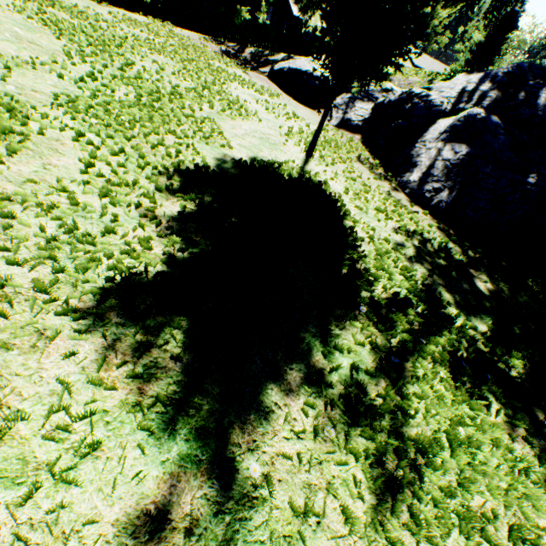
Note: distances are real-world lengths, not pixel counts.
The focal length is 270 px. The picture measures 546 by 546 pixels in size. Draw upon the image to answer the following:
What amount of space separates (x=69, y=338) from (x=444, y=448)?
8.87ft

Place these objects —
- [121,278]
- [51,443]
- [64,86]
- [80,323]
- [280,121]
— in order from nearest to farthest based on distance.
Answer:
[51,443]
[80,323]
[121,278]
[64,86]
[280,121]

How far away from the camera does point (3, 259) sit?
193 cm

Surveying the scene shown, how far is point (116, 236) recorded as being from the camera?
2523mm

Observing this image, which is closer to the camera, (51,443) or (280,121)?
(51,443)

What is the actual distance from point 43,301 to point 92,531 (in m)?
1.33

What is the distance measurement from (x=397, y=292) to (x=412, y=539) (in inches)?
86.3

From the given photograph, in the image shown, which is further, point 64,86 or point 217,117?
point 217,117

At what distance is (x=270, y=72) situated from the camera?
37.4 feet

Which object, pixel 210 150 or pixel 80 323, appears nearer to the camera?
pixel 80 323

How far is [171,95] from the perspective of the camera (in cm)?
579

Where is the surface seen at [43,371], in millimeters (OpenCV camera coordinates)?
(-1285, 553, 1531)

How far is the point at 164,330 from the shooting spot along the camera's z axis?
200 cm

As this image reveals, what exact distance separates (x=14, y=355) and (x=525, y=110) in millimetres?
9164

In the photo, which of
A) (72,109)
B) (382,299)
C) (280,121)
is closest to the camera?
(382,299)

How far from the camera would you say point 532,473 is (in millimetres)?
2113

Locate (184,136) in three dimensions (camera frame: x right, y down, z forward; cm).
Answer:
(-147, -226, 454)

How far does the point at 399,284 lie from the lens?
11.2ft

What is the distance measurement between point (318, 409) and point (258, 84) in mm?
11077

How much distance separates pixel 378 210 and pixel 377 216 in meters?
0.30

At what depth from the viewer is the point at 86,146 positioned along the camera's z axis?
337 cm

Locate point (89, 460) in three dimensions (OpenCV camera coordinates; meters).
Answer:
(-0.91, 0.93, 1.35)

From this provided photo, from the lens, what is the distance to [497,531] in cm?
178
